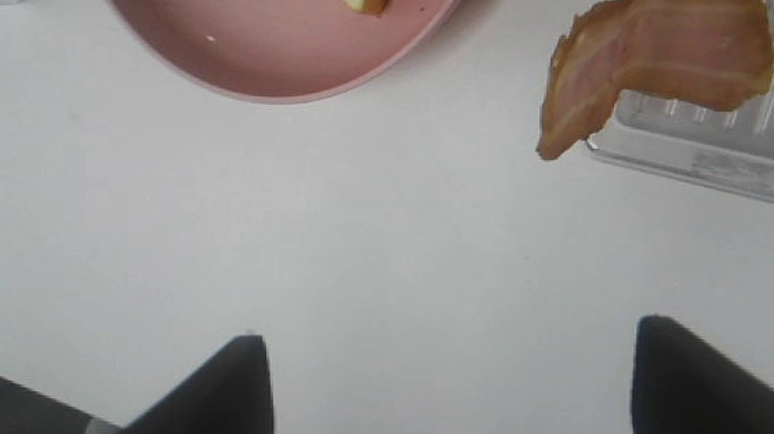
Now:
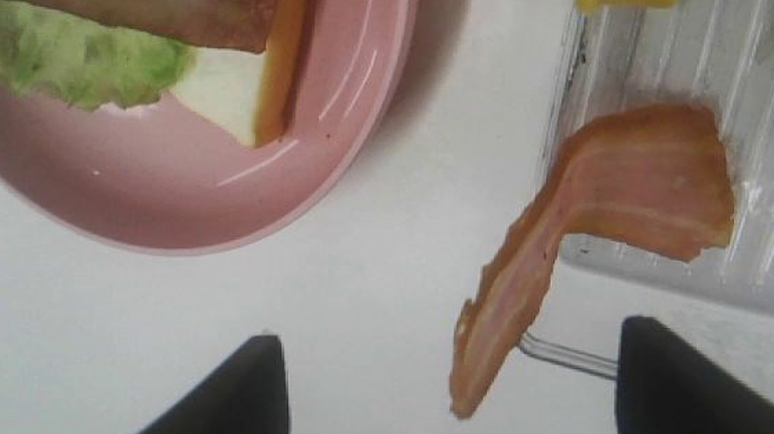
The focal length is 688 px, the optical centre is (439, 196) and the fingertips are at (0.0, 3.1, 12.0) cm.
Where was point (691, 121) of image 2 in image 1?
out of view
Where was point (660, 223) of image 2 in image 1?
[708, 79]
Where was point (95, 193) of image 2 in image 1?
[208, 56]
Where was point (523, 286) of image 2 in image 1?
[595, 84]
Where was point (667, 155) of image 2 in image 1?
[716, 16]
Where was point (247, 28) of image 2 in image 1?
out of view
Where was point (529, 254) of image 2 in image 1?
[601, 54]
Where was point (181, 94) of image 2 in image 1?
out of view
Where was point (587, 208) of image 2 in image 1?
[645, 66]
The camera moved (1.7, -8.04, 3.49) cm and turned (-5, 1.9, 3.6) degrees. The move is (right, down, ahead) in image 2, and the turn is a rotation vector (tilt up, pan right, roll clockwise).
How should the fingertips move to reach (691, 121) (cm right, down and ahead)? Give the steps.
In image 1: out of view, so can't triangulate
Depth by eye ≈ 20.7 cm
Right of the camera = (x − centre x) × depth ÷ focal length = (691 − 439) × 20.7 ÷ 688 = 7.6 cm
Down from the camera = (y − centre y) × depth ÷ focal length = (121 − 196) × 20.7 ÷ 688 = -2.3 cm
From the fingertips = (right, down, depth) − fingertips = (7.6, -2.3, 20.7) − (0.0, 3.1, 12.0) = (7.6, -5.4, 8.7) cm
Is that point where the fingertips would close? no
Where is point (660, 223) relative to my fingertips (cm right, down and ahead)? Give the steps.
In image 1: (708, 79)
Lens distortion: small
Without the rotation = (708, 79) rotated by (5, -1.9, -3.6) degrees = (677, 2)
Shift in y = 2 − 223 = -221 px
Pixels from centre = 2 − 196 = -194 px
Depth = (focal length × move down − pixels from centre × move ahead) ÷ shift = (688 × (-8.04) − (-194) × 3.49) ÷ (-221) = (-5531.52 − (-677.06)) ÷ (-221) = -4854.46 ÷ (-221) = 22.0 cm
Right of the camera = (x − centre x) × depth ÷ focal length = (660 − 439) × 22.0 ÷ 688 = 7.1 cm
Down from the camera = (y − centre y) × depth ÷ focal length = (223 − 196) × 22.0 ÷ 688 = 0.9 cm
From the fingertips = (right, down, depth) − fingertips = (7.1, 0.9, 22.0) − (0.0, 3.1, 12.0) = (7.1, -2.2, 10.0) cm
Is that point where the fingertips would close? no
